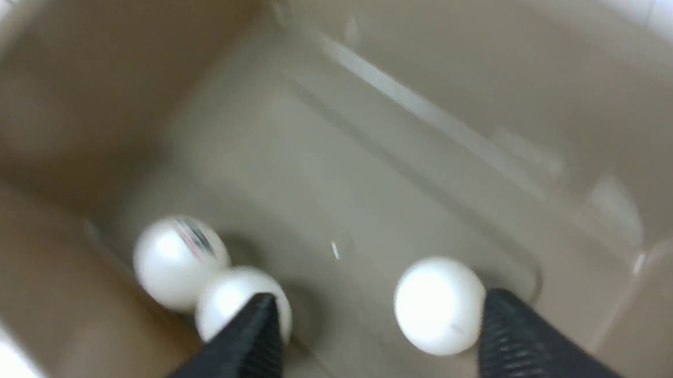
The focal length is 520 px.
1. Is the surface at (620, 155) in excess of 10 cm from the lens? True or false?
true
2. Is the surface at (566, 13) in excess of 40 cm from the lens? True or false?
false
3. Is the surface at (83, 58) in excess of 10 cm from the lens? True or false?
true
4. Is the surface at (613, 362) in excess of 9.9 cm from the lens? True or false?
true
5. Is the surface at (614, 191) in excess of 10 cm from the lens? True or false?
true
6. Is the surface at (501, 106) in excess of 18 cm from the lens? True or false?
true
